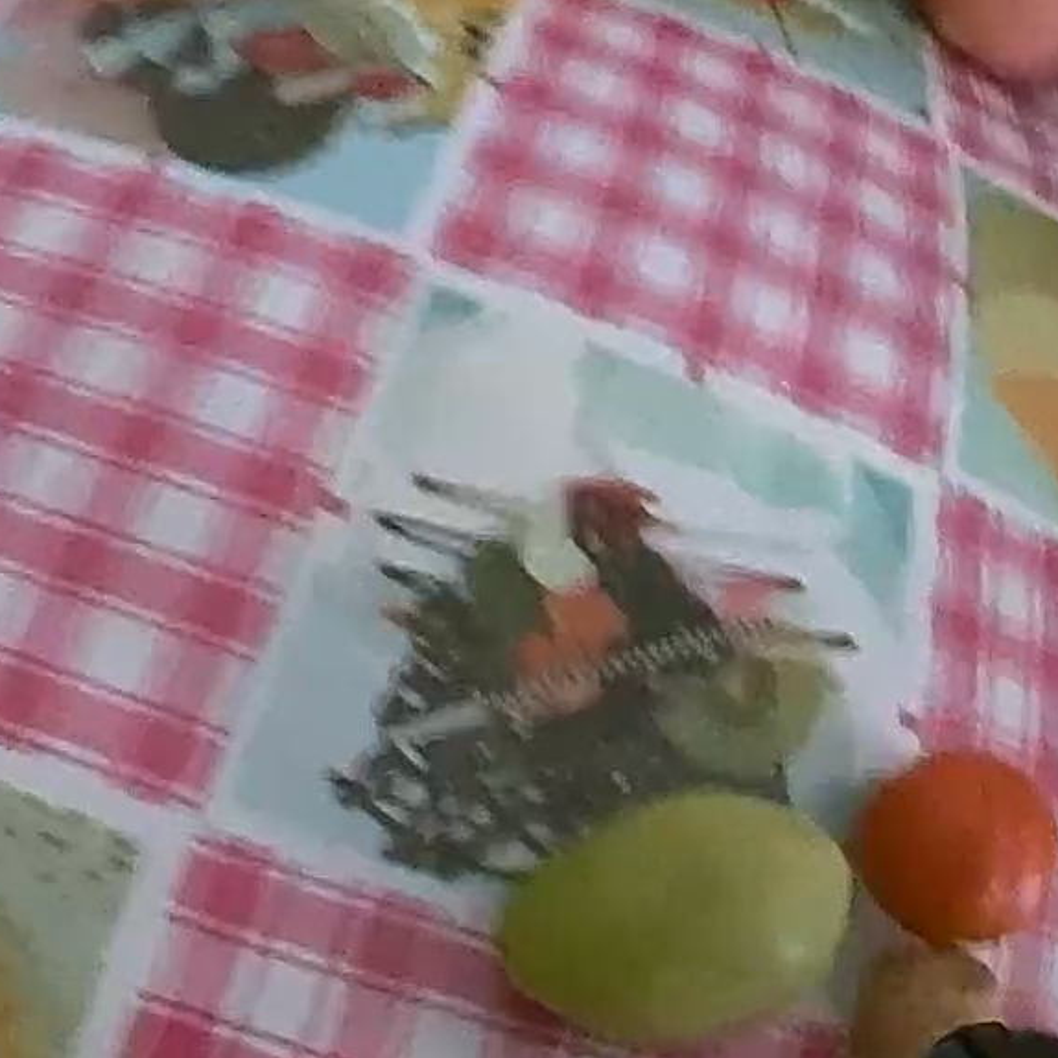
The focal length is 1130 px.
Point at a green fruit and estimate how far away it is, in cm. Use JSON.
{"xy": [697, 911], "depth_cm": 15.3}
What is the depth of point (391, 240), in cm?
22.1
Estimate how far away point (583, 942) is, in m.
0.15
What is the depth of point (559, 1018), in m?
0.18
